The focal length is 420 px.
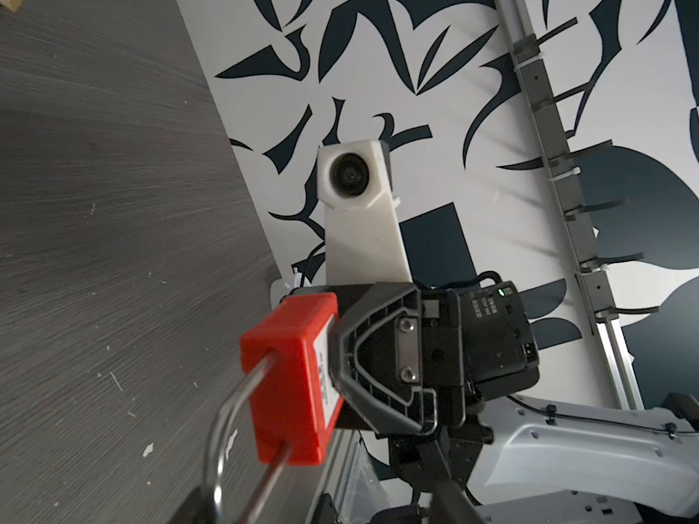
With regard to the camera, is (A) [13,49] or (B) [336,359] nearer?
(B) [336,359]

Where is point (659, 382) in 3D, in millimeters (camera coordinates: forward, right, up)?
(673, 475, -175)

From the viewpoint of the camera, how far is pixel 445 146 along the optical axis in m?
0.663

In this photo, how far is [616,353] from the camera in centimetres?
65.0

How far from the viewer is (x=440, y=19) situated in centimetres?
63.2

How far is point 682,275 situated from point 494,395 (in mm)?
536

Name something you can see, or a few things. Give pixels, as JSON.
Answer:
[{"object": "steel shackle", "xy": [216, 464]}]

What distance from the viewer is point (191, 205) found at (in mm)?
485

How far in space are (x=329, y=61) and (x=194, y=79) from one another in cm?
21.1

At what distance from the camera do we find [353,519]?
62.4cm

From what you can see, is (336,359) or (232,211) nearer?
(336,359)

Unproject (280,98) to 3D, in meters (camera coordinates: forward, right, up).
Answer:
(0.689, -0.116, 0.253)

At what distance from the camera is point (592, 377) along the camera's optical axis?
0.692 meters

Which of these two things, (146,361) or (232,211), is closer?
(146,361)

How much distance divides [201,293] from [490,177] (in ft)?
1.510

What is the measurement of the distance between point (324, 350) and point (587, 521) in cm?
35.9

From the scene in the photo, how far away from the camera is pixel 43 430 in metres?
0.243

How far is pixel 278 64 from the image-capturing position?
2.229 feet
